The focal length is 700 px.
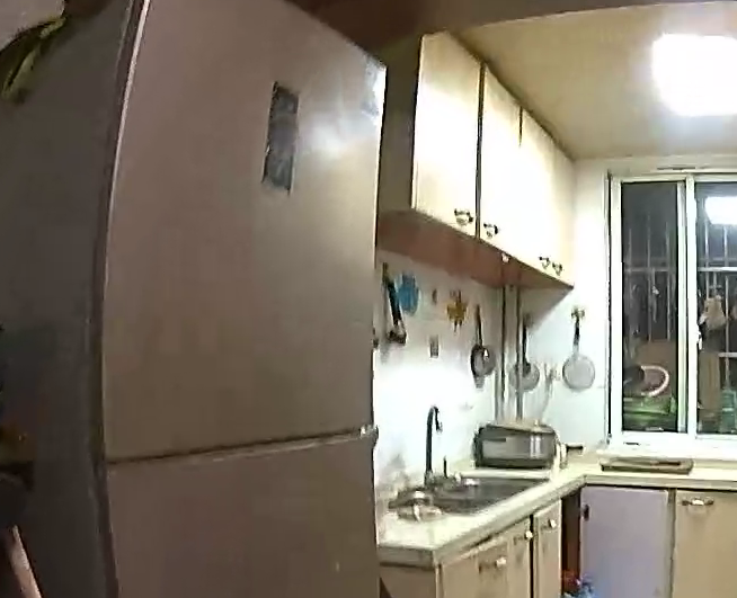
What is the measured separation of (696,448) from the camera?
2.987 metres

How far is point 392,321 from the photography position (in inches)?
102.81

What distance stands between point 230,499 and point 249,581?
127 millimetres

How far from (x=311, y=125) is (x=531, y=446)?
221.7 centimetres

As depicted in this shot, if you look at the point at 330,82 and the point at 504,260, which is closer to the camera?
the point at 330,82

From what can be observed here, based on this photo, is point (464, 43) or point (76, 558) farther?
point (464, 43)

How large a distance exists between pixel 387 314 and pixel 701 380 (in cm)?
166.2

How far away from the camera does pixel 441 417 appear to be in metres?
2.859

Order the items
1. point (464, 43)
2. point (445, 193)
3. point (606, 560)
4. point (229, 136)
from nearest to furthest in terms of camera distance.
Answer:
point (229, 136) < point (445, 193) < point (464, 43) < point (606, 560)

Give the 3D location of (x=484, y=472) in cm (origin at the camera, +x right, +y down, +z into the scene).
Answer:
(49.0, 74.1, 287.6)

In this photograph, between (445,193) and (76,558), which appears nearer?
(76,558)

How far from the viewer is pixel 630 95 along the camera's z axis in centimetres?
259.5

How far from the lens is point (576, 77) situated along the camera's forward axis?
2490 mm

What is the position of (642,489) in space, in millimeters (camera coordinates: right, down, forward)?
(1138, 782, 2654)

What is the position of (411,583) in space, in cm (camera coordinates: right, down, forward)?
(9.0, 68.9, 159.5)

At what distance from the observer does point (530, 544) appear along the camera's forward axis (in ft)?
7.030

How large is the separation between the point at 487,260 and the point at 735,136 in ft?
4.388

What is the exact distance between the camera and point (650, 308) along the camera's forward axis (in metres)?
3.269

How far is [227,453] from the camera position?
947mm

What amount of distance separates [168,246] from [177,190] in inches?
2.97

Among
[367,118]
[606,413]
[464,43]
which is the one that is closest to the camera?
[367,118]

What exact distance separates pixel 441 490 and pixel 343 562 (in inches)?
53.33

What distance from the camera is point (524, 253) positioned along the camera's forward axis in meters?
2.677
